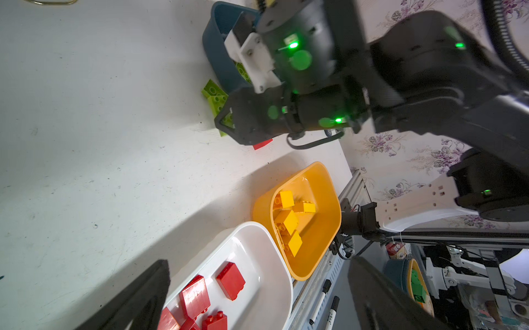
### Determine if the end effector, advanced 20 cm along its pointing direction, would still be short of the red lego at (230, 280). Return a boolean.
False

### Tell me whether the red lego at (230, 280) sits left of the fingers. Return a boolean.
True

